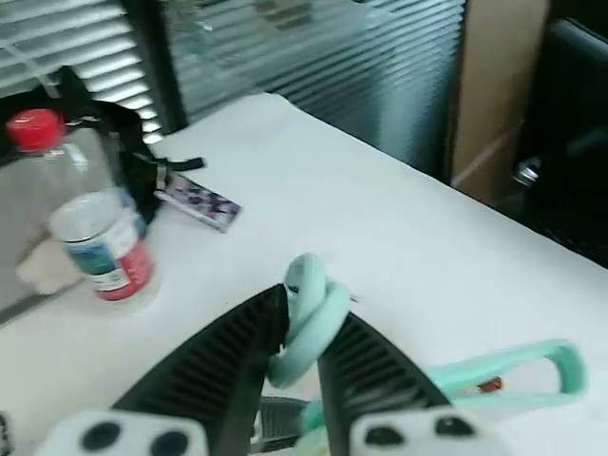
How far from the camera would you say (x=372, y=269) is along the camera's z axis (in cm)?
48.7

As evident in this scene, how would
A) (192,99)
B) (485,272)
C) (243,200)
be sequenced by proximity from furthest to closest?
(192,99) > (243,200) > (485,272)

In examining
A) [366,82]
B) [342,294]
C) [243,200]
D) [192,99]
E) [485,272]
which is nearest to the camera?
[342,294]

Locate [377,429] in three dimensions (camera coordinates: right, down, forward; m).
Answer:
(0.011, 0.036, 0.076)

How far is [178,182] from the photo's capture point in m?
0.551

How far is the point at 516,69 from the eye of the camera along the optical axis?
119.7cm

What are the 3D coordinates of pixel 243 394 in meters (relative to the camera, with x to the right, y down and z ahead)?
(-0.016, 0.037, 0.095)

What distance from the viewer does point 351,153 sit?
0.641 m

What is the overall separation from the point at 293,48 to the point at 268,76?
7.3 centimetres

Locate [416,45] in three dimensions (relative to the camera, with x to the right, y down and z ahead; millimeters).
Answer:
(252, -450, 1057)

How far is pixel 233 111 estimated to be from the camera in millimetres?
738

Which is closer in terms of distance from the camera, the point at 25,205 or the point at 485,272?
the point at 25,205

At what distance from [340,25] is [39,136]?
699 millimetres

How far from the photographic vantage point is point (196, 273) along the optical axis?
49.2cm

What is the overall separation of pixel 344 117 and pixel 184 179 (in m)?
0.546

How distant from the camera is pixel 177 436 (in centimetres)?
7.2

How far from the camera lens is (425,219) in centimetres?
53.8

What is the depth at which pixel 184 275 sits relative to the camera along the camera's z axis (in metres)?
0.490

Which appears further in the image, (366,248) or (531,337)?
(366,248)

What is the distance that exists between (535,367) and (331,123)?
28.23 inches

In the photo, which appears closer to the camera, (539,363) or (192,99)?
(539,363)

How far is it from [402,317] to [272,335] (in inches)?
13.49

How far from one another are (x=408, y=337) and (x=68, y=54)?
55.0 centimetres
